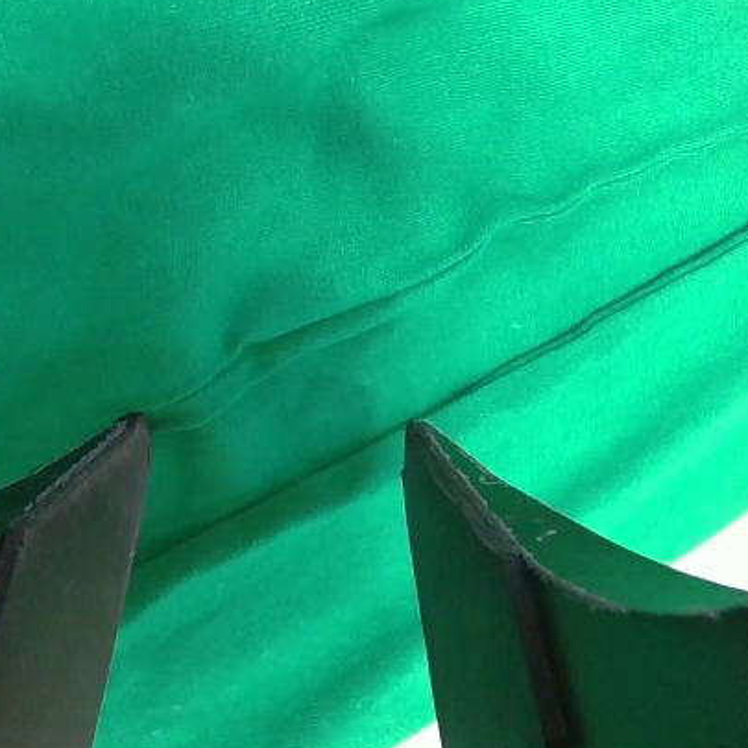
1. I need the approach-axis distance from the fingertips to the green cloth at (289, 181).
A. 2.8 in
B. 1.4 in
B. 1.4 in
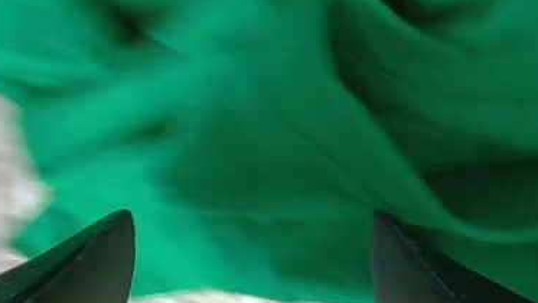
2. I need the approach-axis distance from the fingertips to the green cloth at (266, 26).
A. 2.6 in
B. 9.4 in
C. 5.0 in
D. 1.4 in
D. 1.4 in
